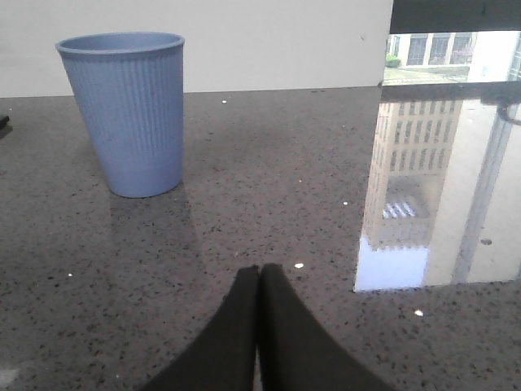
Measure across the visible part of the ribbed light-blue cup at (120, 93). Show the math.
Physical size ≈ 12.2 cm
Edge pixels: (120, 32), (120, 195)
Size in pixels = 195 - 32 = 163 px
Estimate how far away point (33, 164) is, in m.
0.356
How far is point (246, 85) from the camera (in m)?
0.563
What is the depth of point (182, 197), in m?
0.298
